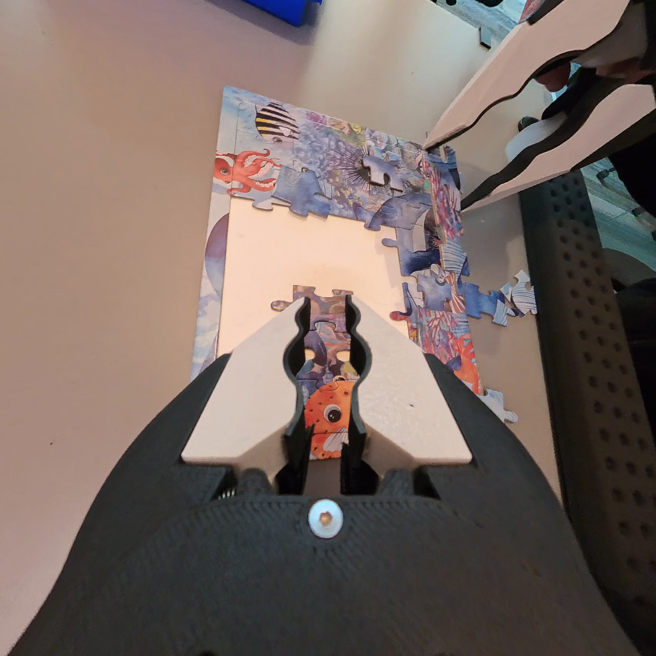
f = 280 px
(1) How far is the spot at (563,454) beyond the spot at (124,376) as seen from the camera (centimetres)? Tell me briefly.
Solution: 7.2 centimeters behind.
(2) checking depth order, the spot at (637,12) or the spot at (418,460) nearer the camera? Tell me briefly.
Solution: Should be the spot at (418,460).
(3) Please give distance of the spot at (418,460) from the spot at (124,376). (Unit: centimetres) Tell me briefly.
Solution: Around 16.0 centimeters.
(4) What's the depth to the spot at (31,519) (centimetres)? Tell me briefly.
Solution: Roughly 12.4 centimeters.
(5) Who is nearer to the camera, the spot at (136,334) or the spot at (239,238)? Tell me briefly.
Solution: Looks like the spot at (136,334).
